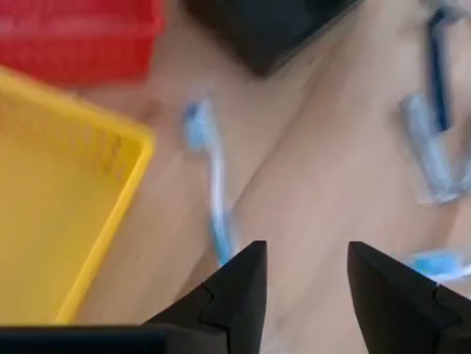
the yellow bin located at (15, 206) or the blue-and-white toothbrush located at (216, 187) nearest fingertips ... the blue-and-white toothbrush
